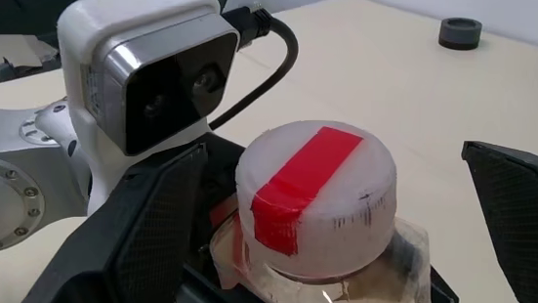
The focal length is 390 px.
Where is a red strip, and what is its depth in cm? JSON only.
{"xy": [279, 202], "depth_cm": 8.3}
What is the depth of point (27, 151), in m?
0.17
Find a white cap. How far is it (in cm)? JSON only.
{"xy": [316, 180], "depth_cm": 8.7}
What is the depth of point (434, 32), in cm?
65.7
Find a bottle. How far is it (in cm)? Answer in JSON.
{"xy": [316, 241], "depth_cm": 8.2}
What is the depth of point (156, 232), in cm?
7.0
